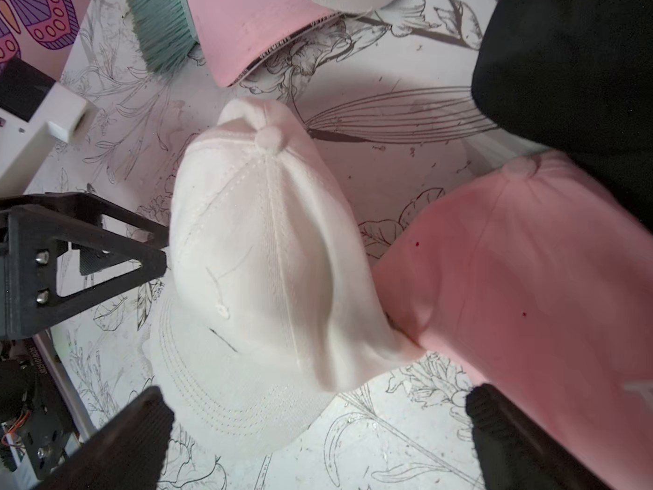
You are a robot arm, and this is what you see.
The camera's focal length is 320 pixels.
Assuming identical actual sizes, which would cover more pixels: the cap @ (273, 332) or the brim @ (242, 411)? the cap
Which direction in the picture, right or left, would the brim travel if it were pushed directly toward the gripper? right
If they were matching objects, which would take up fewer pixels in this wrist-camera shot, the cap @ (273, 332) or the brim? the brim
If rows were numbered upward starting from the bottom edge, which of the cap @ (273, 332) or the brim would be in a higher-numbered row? the cap
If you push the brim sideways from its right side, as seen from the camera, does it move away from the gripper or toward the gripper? away from the gripper
